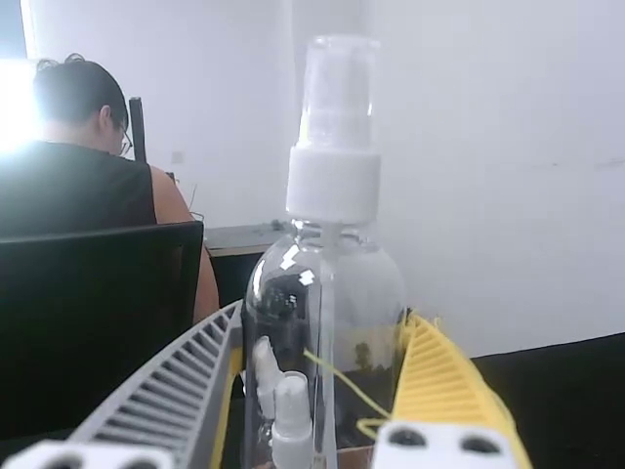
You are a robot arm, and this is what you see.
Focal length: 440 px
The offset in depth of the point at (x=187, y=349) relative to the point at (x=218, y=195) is -1.995 m.
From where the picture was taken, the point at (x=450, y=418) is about 0.086 m away.
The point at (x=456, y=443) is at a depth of 0.074 m.
